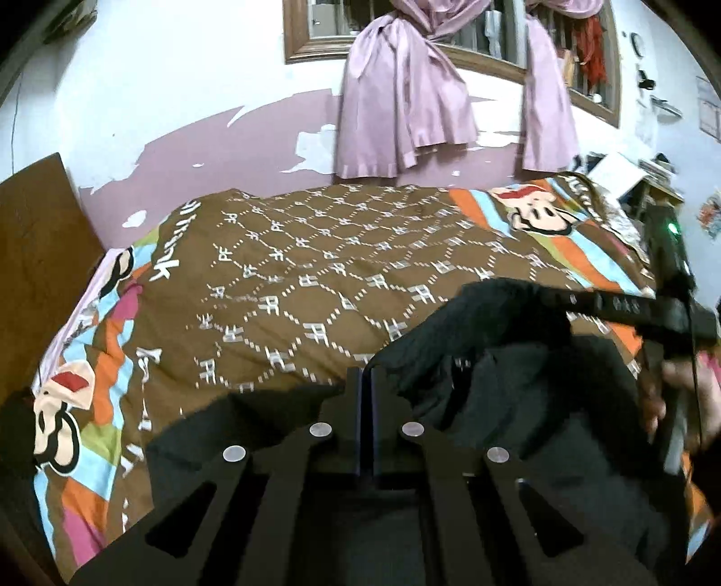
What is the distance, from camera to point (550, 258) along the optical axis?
39.4 cm

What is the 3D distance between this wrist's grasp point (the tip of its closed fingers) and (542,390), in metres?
0.144

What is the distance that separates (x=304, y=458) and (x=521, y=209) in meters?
0.932

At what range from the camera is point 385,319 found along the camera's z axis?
353 mm

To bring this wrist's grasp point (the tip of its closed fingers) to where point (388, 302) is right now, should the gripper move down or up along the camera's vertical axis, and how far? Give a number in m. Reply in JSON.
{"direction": "up", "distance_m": 0.036}

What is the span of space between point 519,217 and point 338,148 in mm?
601

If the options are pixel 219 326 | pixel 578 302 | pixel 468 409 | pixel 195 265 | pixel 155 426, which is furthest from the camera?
pixel 195 265

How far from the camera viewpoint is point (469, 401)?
16.2cm

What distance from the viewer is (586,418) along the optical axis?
0.509 ft

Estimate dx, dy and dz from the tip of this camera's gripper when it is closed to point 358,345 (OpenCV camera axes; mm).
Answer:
(-4, 14, 186)

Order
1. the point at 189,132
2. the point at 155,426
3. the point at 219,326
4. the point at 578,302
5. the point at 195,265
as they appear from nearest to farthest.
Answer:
1. the point at 578,302
2. the point at 155,426
3. the point at 219,326
4. the point at 195,265
5. the point at 189,132

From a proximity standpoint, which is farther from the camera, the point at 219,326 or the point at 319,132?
the point at 319,132

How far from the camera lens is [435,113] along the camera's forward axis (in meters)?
0.684

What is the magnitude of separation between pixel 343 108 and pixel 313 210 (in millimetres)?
351

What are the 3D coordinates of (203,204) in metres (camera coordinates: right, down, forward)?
(-0.394, -0.244, 0.574)

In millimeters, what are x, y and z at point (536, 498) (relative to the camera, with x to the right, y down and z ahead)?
(43, 48, 45)

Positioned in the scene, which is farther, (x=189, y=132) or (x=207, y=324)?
(x=189, y=132)

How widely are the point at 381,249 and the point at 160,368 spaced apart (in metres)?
0.431

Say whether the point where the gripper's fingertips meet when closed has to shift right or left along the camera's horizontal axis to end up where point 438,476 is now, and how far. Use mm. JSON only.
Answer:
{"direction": "right", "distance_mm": 19}

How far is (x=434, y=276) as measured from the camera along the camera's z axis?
1.290ft

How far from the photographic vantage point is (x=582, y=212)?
2.367 ft

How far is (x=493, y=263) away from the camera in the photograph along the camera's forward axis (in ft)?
1.282

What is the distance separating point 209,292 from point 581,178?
4.279ft

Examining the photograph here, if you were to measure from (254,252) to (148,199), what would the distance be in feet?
2.059

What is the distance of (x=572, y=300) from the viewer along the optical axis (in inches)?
7.52

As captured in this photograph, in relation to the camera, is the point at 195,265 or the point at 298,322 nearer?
the point at 298,322

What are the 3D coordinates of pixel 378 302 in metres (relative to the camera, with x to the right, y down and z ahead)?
(0.023, 0.000, 0.375)
